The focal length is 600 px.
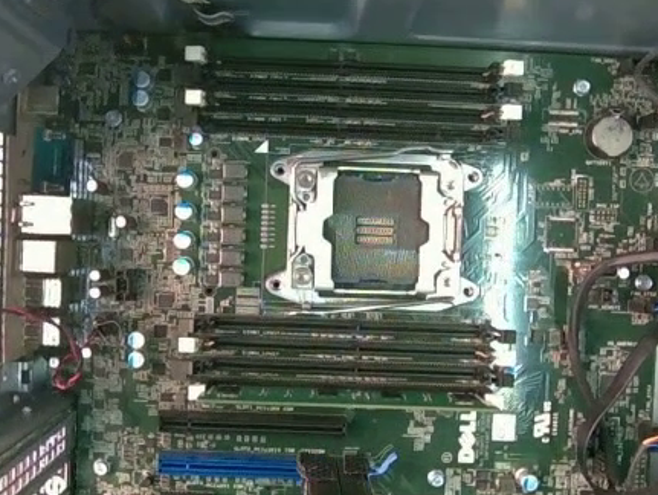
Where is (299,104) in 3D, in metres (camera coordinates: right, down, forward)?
(-0.014, -0.070, 0.293)

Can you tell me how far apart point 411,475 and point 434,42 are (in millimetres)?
214

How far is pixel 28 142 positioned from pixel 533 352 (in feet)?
0.859

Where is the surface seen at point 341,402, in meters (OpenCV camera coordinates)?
(0.006, 0.076, 0.297)

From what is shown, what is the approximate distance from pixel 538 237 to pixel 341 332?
4.27 inches

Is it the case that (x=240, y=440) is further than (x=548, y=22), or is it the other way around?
(x=240, y=440)

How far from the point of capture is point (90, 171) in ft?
0.955

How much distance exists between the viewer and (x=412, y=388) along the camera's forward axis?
0.978 feet

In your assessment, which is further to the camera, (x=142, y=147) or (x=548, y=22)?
(x=142, y=147)

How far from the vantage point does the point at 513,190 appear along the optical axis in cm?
30.1

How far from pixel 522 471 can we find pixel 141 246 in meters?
0.221

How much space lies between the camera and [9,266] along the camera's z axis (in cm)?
25.9

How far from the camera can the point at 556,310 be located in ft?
0.994

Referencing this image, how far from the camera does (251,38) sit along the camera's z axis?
29.3 centimetres

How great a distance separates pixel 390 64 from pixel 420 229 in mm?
82

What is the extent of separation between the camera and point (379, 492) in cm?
30.1

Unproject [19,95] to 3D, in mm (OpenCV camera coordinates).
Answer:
(-137, -67, 260)

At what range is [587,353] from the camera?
0.303 m

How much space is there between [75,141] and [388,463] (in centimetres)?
22.1

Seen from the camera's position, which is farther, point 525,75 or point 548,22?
point 525,75

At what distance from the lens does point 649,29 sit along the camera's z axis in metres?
0.270
